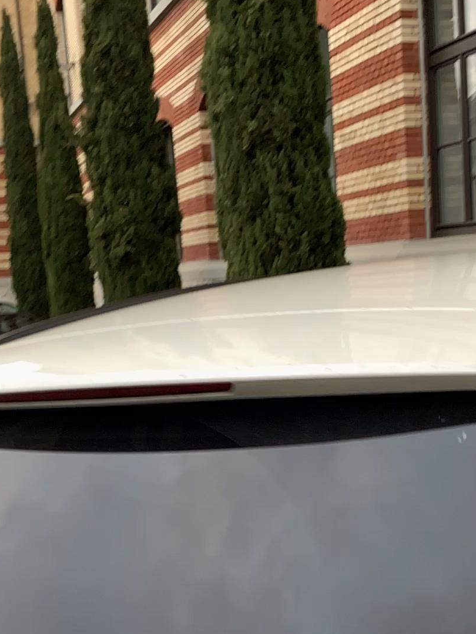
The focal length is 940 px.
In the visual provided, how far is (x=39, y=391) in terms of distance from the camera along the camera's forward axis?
109 cm

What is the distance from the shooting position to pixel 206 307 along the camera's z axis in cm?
141

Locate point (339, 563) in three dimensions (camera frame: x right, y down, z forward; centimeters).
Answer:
(9, 23, 86)

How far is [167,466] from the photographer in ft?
3.31

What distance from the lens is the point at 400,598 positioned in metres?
0.82

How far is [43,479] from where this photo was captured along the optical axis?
42.3 inches

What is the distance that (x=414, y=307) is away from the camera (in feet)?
3.76

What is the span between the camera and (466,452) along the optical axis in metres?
0.91

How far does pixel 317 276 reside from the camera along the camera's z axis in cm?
158

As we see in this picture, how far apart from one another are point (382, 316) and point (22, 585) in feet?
1.68

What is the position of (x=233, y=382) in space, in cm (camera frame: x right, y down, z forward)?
(0, 7, 97)

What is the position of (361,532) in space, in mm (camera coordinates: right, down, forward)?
(115, 202, 871)

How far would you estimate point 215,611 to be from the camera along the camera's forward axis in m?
0.87
